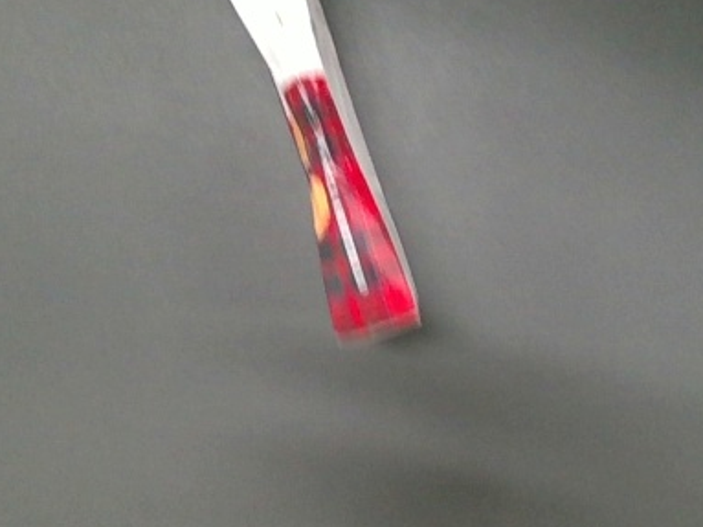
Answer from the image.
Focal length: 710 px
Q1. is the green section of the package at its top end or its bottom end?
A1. There's no green section on it; the top part is white and the lower part is mostly red with dark patches.

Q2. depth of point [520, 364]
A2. 428 mm

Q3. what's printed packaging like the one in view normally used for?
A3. It's normally used to hold and protect a product and show what's inside.

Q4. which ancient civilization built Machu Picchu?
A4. The Inca built Machu Picchu in the 15th century.

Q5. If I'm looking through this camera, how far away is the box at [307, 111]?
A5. 330 mm

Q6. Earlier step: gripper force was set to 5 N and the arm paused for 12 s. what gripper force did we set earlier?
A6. 5 N

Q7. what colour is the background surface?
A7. The background surface is grey.

